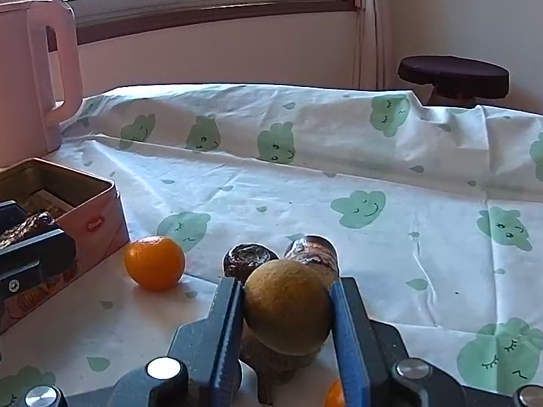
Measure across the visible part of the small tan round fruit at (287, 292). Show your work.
Actual size ≈ 2.7 cm
Edges: (287, 260), (287, 354)
Apparent size = 354 - 260 = 94 px
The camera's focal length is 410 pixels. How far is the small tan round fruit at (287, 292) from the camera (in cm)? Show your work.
Depth = focal length × actual size / apparent size = 410 × 2.7 / 94 = 11.8 cm
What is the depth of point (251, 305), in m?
0.11
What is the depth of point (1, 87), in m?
0.43
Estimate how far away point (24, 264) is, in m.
0.14
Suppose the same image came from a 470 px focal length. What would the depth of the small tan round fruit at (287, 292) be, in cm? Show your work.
Depth = focal length × actual size / apparent size = 470 × 2.7 / 94 = 13.5 cm
